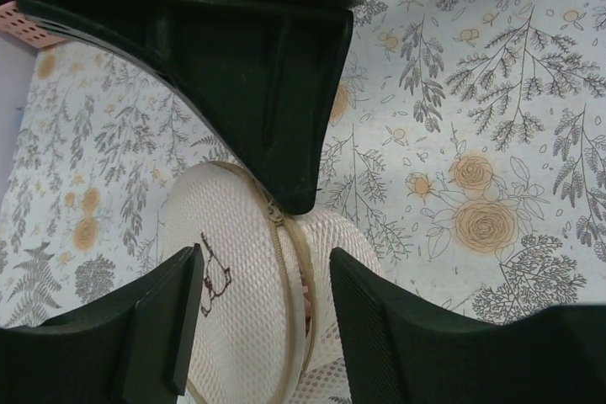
<question>Do we move right or left to line up with the dark drawing near (593, 151)?</question>
<answer>Right</answer>
<question>Along the gripper's pointing direction, would the dark drawing near (593, 151) lie beyond a 20 centimeters advance? Write 1 for yes and 0 for no.</question>
<answer>0</answer>
<question>whats the distance to the laundry bag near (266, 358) from the gripper fingers
(in cm)</question>
<answer>5.0 centimeters</answer>
